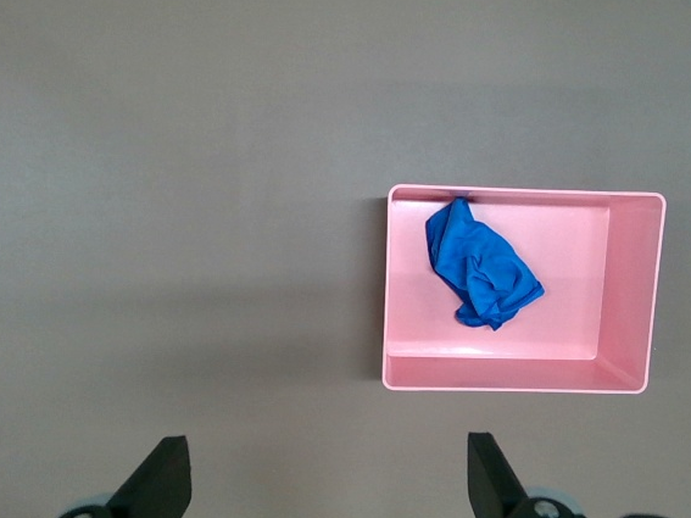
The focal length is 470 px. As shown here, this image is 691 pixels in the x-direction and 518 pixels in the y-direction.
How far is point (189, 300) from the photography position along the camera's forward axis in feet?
2.14

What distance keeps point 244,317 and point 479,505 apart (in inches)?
21.73

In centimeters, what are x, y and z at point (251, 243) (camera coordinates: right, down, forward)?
(-12.7, -2.1, 64.4)

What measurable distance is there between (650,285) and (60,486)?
0.85 m

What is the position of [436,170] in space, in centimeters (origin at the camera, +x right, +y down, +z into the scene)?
(12.2, -11.9, 63.0)

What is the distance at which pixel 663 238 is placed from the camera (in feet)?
2.08

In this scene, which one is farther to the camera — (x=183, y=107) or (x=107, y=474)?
(x=107, y=474)

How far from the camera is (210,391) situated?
66.6 cm

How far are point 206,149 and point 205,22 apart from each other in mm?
161

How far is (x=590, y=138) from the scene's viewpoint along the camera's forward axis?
0.62m

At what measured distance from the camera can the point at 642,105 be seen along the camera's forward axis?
2.022ft

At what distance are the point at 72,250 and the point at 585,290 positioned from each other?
0.71 meters

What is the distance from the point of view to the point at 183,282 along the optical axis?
0.65 metres

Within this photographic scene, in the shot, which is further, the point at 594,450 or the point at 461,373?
the point at 594,450

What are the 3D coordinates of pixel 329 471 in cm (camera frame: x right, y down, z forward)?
(-2.3, 30.7, 67.4)

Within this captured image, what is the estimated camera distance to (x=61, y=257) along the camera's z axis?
2.137 ft

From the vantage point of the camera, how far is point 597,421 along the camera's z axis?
65.9 centimetres

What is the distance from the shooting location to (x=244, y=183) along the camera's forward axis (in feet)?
2.09

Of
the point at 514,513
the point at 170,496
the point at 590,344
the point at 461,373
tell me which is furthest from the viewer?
the point at 590,344

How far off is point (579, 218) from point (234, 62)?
50.4 centimetres

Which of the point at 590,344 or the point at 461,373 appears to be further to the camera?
the point at 590,344

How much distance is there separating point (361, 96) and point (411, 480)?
543 millimetres

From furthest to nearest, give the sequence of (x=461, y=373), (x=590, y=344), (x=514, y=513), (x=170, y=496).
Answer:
(x=590, y=344), (x=461, y=373), (x=170, y=496), (x=514, y=513)
